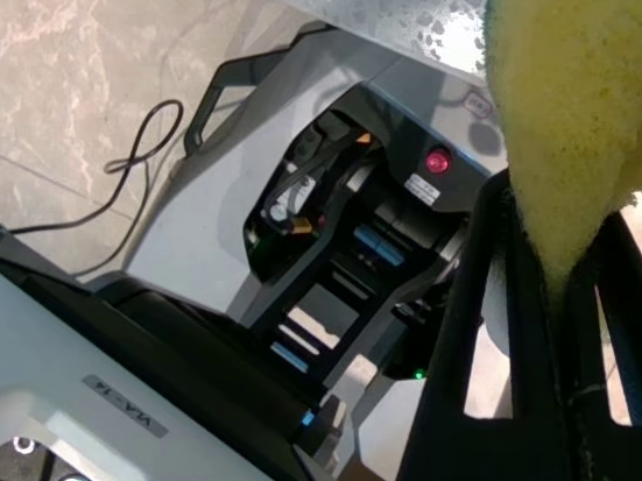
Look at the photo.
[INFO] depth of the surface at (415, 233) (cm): 96
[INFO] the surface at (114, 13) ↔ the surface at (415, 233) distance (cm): 67
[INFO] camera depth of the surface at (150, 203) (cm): 142
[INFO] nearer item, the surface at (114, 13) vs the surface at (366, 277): surface at (366, 277)
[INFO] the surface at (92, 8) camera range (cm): 132
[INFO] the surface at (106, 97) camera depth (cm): 139
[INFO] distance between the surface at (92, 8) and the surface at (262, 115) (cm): 51
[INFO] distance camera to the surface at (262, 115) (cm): 97
